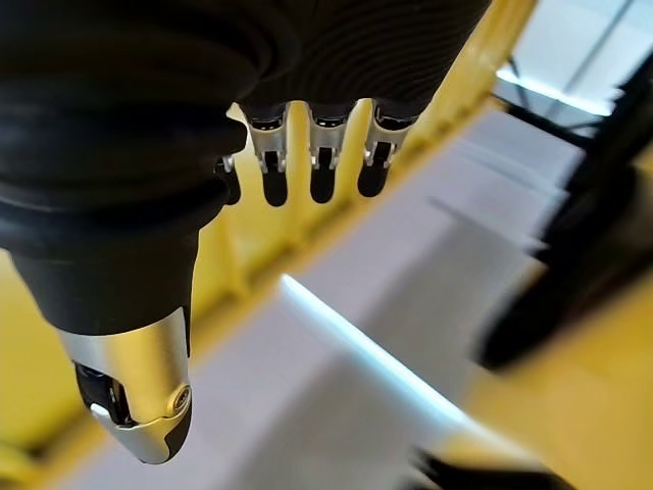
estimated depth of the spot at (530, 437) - 268 millimetres
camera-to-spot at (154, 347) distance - 75 millimetres
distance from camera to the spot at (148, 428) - 86 millimetres
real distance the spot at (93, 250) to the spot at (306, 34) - 55 millimetres
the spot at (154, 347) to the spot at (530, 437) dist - 317 millimetres
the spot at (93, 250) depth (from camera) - 53 millimetres
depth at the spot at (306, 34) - 62 millimetres
